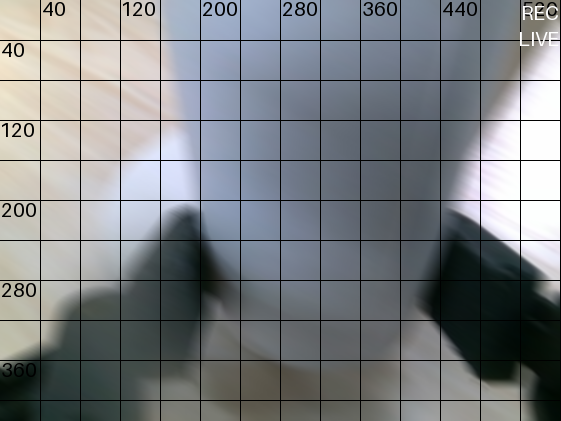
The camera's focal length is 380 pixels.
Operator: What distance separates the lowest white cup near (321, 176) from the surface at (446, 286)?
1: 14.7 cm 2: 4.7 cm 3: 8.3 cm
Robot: 2
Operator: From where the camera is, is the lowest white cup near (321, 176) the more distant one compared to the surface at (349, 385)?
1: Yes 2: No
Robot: 2
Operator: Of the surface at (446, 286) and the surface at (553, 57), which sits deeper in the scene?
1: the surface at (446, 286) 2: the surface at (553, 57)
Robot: 2
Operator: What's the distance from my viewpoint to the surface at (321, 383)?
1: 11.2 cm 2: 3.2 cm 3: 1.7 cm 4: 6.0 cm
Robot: 1
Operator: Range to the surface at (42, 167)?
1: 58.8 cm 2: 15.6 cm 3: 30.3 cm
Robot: 2
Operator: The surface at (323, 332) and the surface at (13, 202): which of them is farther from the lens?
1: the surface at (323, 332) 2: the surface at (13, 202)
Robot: 2
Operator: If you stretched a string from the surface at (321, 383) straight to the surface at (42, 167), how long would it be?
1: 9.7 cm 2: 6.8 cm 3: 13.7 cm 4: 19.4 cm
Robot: 3
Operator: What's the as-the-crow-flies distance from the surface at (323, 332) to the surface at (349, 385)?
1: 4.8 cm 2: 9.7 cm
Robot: 1
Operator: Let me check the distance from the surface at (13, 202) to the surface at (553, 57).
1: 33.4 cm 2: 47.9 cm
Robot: 1
